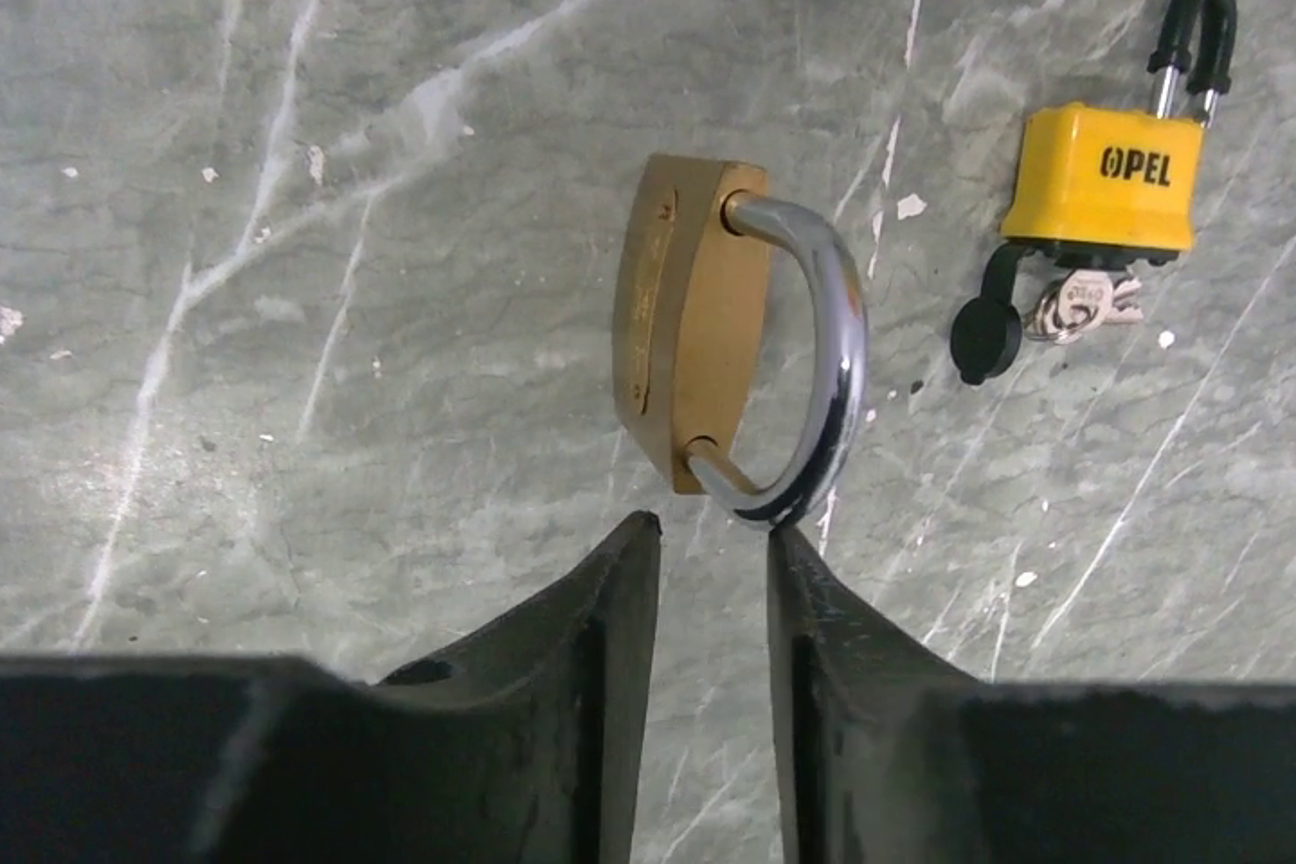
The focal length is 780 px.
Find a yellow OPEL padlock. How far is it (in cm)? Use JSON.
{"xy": [1098, 215], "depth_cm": 20.1}
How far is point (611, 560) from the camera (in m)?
0.114
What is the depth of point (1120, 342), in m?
0.255
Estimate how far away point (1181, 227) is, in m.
0.209
